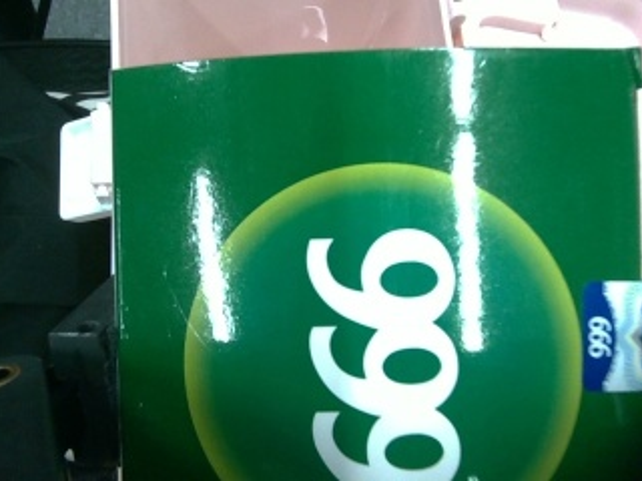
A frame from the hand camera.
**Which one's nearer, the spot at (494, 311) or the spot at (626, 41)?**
spot at (494, 311)

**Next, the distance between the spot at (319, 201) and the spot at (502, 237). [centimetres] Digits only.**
2.7

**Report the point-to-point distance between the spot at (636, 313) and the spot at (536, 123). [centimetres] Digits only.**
3.3

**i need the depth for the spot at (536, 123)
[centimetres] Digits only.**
6.4

